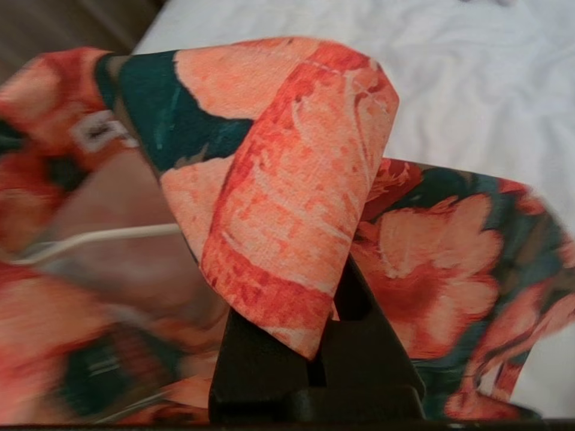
the surface at x=520, y=127 / the surface at x=562, y=162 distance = 5.3 cm
the surface at x=470, y=166 / the surface at x=555, y=105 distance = 9.3 cm
the surface at x=529, y=110 / the surface at x=558, y=105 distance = 2.3 cm
range to the surface at x=562, y=162 = 38.4 cm
depth at the surface at x=558, y=105 = 39.9 cm
